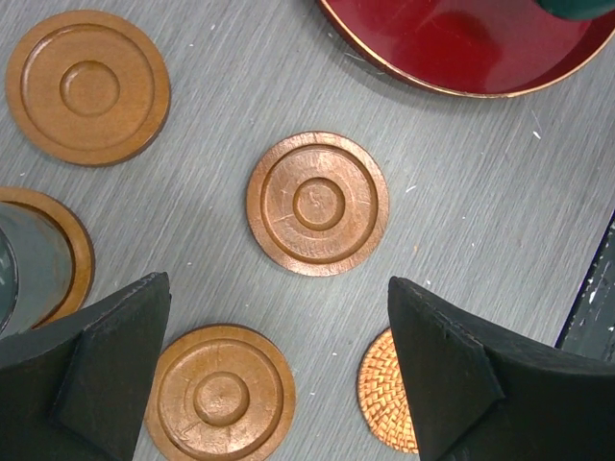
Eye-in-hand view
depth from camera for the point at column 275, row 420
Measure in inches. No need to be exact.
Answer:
12 in
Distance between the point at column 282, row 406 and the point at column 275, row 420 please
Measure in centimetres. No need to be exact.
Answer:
1 cm
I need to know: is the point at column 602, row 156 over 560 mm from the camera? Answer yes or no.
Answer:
No
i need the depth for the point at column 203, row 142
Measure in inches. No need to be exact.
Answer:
12 in
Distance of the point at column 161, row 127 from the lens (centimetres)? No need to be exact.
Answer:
29 cm
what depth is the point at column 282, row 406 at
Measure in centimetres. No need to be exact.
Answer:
31 cm
